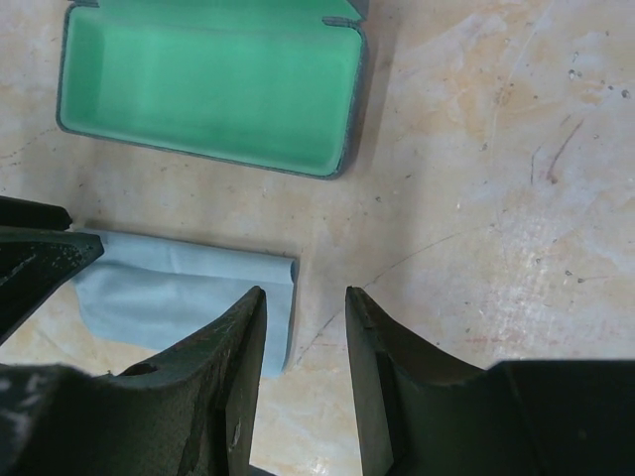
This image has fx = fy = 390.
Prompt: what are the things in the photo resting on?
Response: a pale stone-look surface

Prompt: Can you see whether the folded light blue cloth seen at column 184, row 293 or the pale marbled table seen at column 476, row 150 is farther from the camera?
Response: the folded light blue cloth

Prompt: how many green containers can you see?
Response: just one

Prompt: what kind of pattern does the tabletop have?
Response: mottled beige and grey with thin veins

